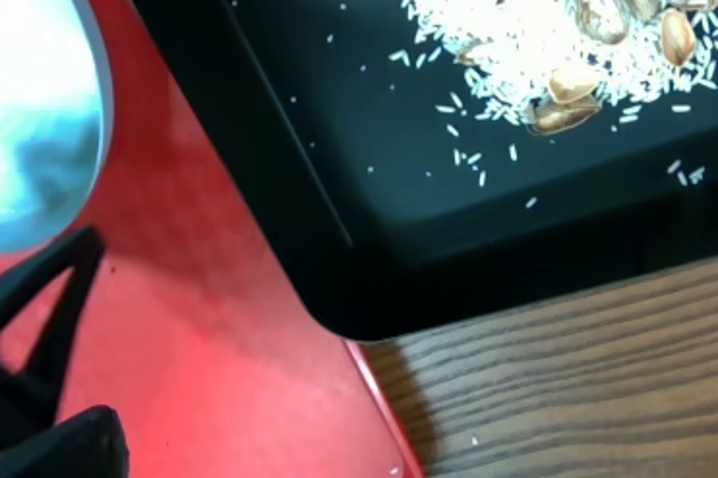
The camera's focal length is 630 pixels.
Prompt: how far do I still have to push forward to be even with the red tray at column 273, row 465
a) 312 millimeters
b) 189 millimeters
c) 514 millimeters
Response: b

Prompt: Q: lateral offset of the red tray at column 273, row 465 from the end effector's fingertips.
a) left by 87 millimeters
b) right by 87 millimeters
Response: a

